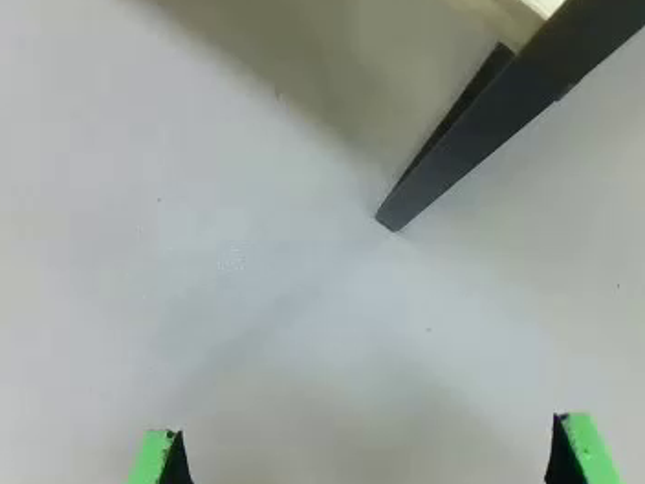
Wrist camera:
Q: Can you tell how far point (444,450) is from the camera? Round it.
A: approximately 25 centimeters
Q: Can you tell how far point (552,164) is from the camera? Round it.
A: approximately 28 centimeters
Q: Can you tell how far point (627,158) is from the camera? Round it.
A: approximately 28 centimeters
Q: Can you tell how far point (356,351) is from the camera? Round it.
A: approximately 26 centimeters
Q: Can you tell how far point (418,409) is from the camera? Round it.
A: approximately 26 centimeters
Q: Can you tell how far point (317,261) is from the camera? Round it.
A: approximately 26 centimeters
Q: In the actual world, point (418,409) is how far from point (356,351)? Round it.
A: approximately 3 centimeters
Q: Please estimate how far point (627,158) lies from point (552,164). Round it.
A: approximately 4 centimeters
